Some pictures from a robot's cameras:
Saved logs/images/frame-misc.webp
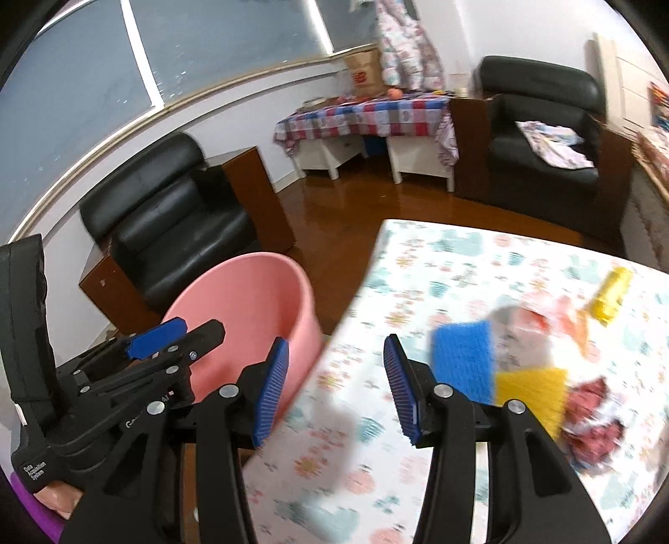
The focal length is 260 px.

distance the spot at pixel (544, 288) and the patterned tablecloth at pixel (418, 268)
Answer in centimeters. ~16cm
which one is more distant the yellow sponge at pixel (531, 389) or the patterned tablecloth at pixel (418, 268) The patterned tablecloth, it's more distant.
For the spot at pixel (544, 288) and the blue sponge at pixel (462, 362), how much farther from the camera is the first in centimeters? By about 3cm.
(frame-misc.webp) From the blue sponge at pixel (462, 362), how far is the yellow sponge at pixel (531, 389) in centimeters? Roughly 7cm in a straight line.
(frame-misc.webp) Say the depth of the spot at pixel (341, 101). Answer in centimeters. Close to 150cm.
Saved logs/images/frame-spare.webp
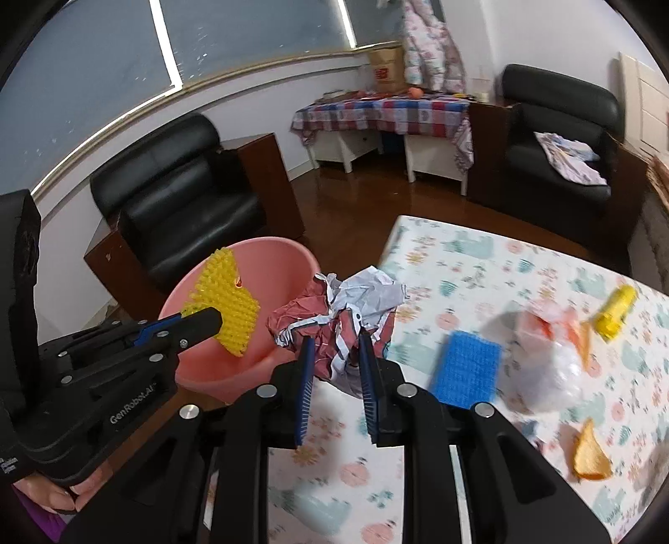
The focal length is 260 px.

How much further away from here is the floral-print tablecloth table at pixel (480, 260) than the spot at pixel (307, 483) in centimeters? 13cm farther.
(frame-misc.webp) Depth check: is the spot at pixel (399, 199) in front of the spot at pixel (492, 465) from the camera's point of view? no
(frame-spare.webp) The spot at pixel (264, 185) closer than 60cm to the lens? no
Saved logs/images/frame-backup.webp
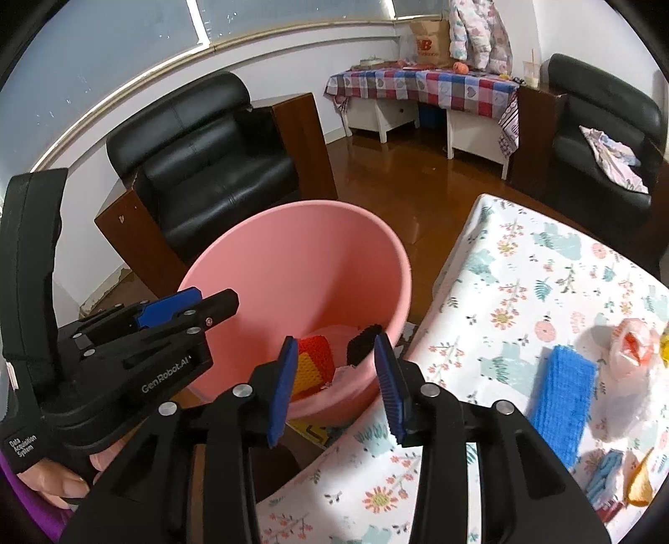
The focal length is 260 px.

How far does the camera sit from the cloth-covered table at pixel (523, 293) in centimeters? Looks like 19cm.
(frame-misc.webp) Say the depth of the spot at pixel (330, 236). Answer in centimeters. It's 130cm away.
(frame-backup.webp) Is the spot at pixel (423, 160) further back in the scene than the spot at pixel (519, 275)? yes
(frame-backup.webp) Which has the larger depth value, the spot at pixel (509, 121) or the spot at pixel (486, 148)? My answer is the spot at pixel (486, 148).
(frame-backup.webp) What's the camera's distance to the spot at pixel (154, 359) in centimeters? Roughly 8cm from the viewpoint.
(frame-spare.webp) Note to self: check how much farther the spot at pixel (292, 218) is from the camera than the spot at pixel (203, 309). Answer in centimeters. Estimated 103cm.
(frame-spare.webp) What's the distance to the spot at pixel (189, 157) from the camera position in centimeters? The spot at pixel (189, 157) sits about 113cm away.
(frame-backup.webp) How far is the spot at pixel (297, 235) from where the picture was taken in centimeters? That's 30cm.
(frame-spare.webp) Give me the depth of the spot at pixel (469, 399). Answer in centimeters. Roughly 17cm from the viewpoint.
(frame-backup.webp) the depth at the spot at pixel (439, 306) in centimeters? It's about 20cm away.
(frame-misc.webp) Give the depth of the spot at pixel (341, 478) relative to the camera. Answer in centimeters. Approximately 16cm.
